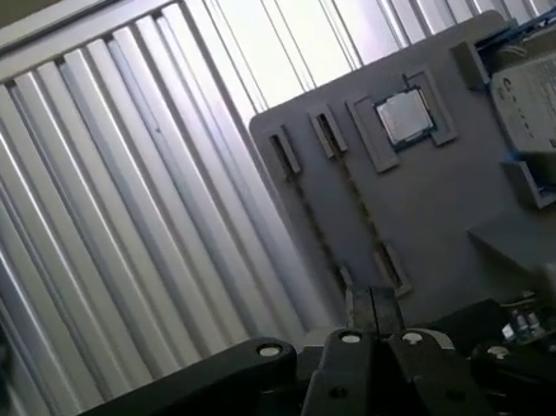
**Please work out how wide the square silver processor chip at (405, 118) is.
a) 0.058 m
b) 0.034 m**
b

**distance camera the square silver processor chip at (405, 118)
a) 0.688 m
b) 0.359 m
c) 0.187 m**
b

